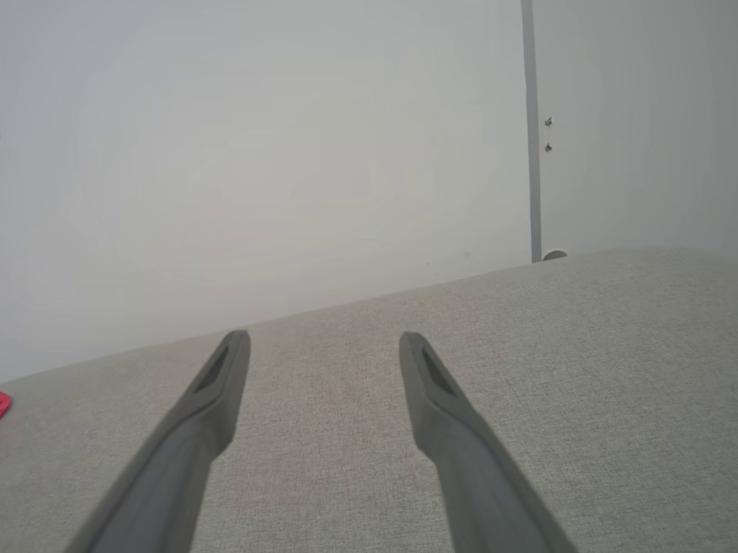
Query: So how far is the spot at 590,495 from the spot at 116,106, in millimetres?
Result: 672 mm.
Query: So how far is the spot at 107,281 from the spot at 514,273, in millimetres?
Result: 642 mm.
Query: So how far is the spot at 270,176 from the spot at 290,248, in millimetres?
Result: 121 mm.
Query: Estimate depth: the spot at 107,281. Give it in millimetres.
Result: 613 mm.
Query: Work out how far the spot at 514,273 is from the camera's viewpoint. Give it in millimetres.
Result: 471 mm.
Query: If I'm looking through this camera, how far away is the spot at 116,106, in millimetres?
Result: 504 mm.
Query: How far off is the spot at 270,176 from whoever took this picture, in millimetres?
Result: 570 mm.
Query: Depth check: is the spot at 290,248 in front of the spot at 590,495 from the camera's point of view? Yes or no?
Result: No.
